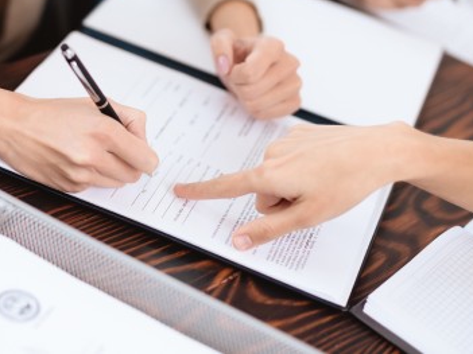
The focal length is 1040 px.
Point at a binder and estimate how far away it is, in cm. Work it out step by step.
Pixel: (225, 253)
Edge pixels: (39, 67), (355, 277)
Size in the image = sqrt((355 - 39)^2 + (277 - 67)^2) = 379 px
Physical size ≈ 26.8 cm
Depth = focal length * physical size / size in the image = 1040 * 26.8 / 379 = 73.5 cm
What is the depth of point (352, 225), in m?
0.76
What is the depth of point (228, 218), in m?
0.74
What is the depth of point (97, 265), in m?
0.65
